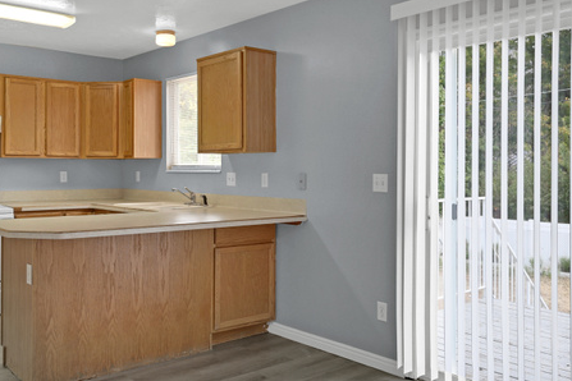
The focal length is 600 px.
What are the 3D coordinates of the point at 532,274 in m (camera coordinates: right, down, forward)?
(1.20, 0.41, 3.07)

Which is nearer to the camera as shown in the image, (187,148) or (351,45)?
(351,45)

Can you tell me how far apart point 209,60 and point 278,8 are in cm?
67

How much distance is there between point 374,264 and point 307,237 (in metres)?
0.63

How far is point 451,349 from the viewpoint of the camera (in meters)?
3.48

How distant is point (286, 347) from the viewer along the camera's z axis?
427cm

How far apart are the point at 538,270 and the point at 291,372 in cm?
155

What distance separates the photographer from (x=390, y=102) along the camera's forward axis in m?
3.76

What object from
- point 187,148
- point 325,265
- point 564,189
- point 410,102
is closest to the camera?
point 564,189

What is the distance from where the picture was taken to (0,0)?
412cm

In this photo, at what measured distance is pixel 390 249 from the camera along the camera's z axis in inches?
149

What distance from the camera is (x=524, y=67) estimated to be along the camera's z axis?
10.1ft

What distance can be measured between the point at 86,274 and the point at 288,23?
231cm

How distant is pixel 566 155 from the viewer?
2.96 meters

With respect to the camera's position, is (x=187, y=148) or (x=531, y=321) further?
(x=187, y=148)

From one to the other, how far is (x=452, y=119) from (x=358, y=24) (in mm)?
989

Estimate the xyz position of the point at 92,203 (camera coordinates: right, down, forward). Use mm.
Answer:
(-1967, 131, 5985)

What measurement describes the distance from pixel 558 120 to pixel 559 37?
396 millimetres

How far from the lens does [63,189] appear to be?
6.14 meters

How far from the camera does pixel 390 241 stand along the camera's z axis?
3.79 meters

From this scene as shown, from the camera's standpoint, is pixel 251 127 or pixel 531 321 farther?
pixel 251 127

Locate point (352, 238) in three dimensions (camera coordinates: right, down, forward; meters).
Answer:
(0.43, 0.31, 4.03)

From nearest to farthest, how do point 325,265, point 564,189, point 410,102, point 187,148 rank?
point 564,189, point 410,102, point 325,265, point 187,148
